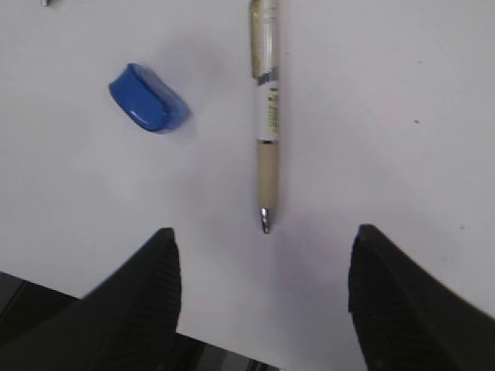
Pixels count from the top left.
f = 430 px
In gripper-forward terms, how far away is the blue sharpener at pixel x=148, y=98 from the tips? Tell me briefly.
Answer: About 10.8 centimetres, forward only.
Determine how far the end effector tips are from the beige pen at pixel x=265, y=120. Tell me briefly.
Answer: Distance is 12.8 centimetres.
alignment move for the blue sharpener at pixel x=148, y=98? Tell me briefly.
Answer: Slide 5.5 centimetres to the left and 0.7 centimetres up.
